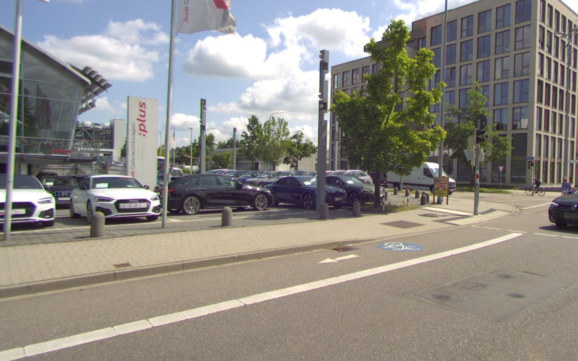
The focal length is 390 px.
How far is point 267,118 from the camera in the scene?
3988 centimetres

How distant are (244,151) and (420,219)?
1792 inches

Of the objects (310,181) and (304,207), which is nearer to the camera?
(304,207)

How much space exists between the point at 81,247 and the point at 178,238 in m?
1.70

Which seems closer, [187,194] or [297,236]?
[297,236]

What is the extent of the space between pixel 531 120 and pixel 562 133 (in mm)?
9723

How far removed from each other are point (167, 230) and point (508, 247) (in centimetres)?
740

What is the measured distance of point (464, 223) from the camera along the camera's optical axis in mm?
11893

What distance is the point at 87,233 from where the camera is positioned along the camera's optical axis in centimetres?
858

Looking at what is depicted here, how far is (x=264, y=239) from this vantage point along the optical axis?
27.3ft

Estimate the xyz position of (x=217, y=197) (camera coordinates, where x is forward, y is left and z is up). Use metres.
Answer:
(14.71, 2.64, -0.60)

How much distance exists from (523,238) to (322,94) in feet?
27.8

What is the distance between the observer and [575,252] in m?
7.36

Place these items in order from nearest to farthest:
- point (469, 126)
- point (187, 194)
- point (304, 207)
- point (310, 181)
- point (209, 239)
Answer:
point (209, 239)
point (187, 194)
point (304, 207)
point (310, 181)
point (469, 126)

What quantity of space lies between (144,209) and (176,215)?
2310 millimetres

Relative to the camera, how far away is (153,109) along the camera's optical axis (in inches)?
647

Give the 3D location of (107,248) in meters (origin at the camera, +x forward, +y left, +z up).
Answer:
(7.15, 3.19, -1.15)

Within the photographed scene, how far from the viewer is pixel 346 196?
1614cm

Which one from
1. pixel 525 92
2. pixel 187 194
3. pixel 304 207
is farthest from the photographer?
pixel 525 92

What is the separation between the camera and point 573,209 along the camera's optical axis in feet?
34.4

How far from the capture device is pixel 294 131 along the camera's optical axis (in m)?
45.0

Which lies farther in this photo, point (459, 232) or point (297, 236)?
point (459, 232)

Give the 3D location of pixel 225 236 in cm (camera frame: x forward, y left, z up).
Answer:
(852, 135, -117)
